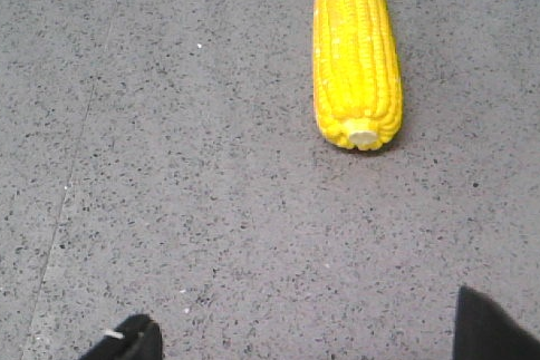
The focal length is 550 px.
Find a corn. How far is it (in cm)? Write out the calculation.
Pixel: (355, 61)
Edge pixels: (313, 49), (394, 46)
Apparent size = √((394 - 313)² + (49 - 46)²) = 81 px
Actual size ≈ 4.9 cm
Distance from the camera = focal length · actual size / apparent size = 550 · 4.9 / 81 = 33.3 cm
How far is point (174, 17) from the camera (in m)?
0.395
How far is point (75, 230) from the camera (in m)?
0.304
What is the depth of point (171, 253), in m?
0.298
